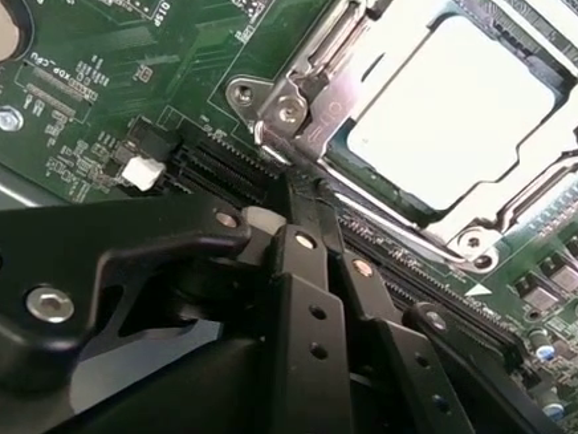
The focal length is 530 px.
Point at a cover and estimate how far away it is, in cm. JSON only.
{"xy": [464, 90], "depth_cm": 13.3}
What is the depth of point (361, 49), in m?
0.13
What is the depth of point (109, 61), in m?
0.14
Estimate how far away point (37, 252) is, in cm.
7.7
